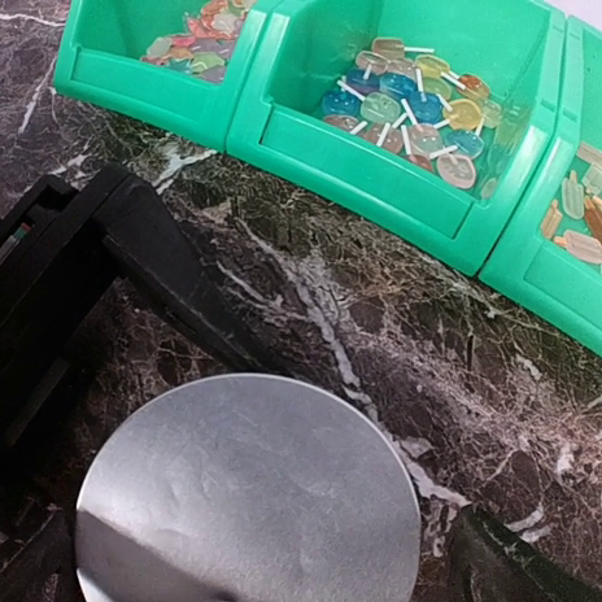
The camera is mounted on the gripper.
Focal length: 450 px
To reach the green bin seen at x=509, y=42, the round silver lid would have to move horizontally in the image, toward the right.
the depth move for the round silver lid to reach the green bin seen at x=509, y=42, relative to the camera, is farther
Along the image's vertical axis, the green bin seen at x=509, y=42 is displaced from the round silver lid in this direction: up.
